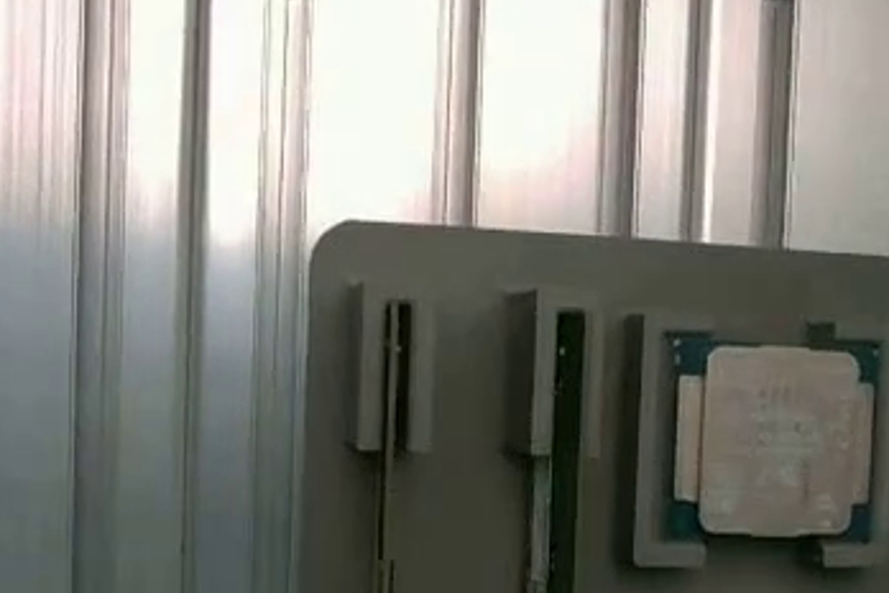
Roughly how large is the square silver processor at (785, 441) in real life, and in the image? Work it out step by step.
Real span ≈ 4.3 cm
Endpoints: (781, 534), (790, 348)
Span in pixels = √((790 - 781)² + (534 - 348)²) = 186 px
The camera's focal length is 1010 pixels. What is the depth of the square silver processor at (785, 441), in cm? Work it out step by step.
Depth = focal length · real span / span in pixels = 1010 · 4.3 / 186 = 23.3 cm
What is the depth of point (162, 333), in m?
0.226
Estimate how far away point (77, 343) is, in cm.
22.3
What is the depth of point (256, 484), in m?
0.230
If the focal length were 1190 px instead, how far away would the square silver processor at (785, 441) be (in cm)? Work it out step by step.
Depth = focal length · real span / span in pixels = 1190 · 4.3 / 186 = 27.5 cm
